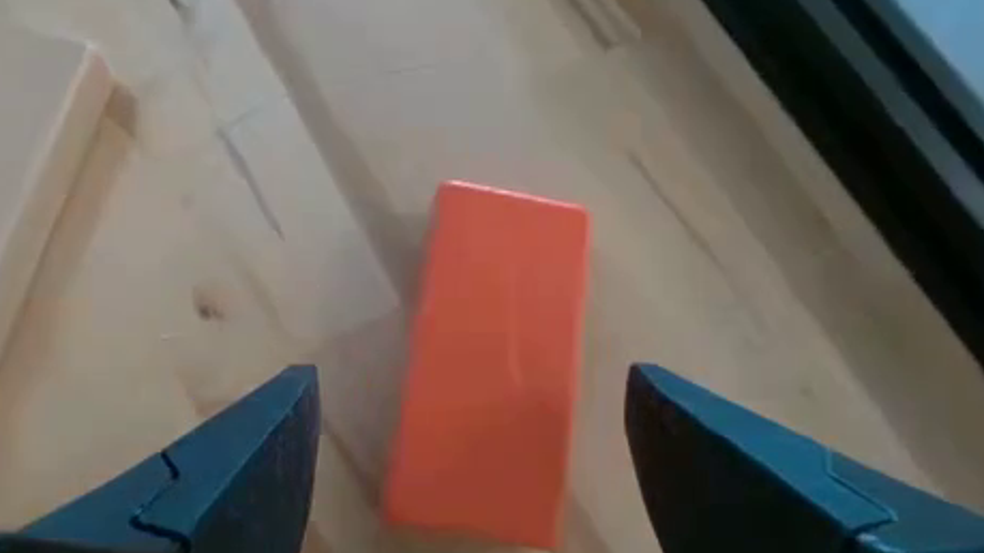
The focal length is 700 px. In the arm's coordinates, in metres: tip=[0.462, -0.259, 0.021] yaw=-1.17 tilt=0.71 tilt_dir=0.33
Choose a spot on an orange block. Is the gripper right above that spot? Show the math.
Orange block: at (483, 434)
Going straight down, the gripper lands at: (475, 400)
Gap right in the image ≈ 0.001 m
Gap up in the image ≈ -0.005 m
Image right, in the arm's axes = (cos(yaw), sin(yaw)) = (cos(-1.17), sin(-1.17)) = (0.390, -0.921)
Image up, in the arm's axes = (-sin(yaw), cos(yaw)) = (0.921, 0.390)
Move = gap right × image right + gap up × image up = 0.001 × (0.390, -0.921) + (-0.005) × (0.921, 0.390) = (-0.004, -0.003) m
Target = tip + move = (0.462, -0.259) + (-0.004, -0.003) = (0.458, -0.262) m
Distance to move = √((-0.004)² + (-0.003)²) = 0.005 m
Lined up (within 0.02 m)? 0.005 < 0.02, so yes
